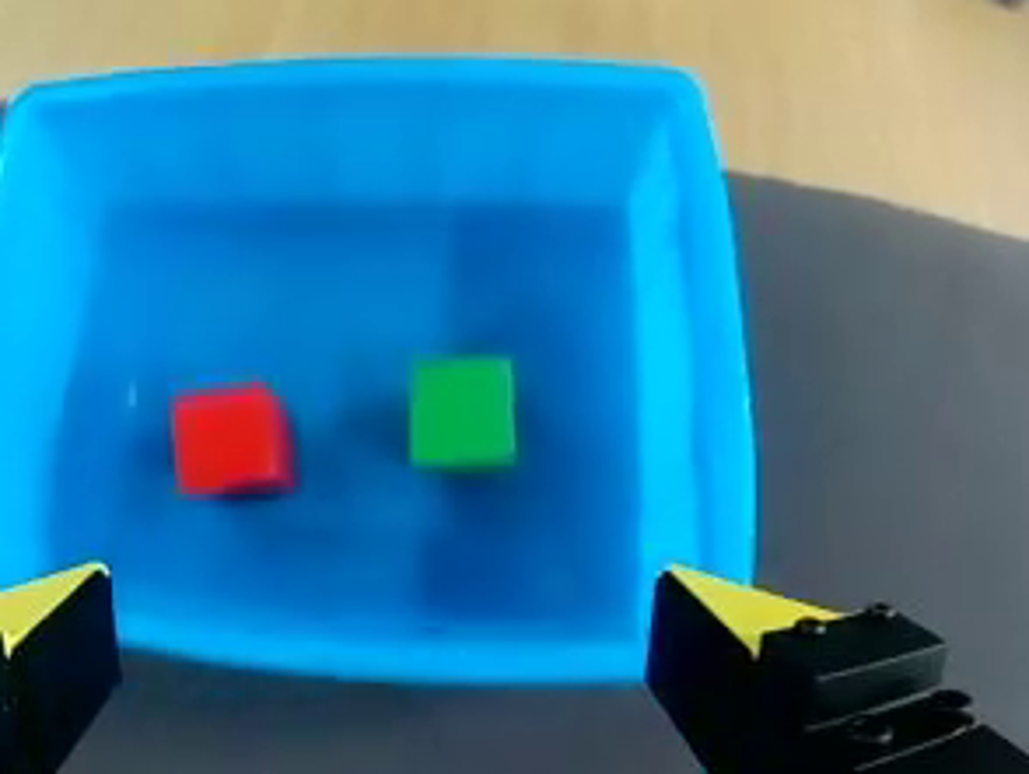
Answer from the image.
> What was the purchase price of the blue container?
The price cannot be determined from the photo.
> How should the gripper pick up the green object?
It should be centred above the object with its jaws open, lowered, closed gently on two opposite sides, and then lifted straight up.
> I need the width of the red cube at <232, 439>.
3.7 cm
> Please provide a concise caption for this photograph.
Two cubes in a blue bin
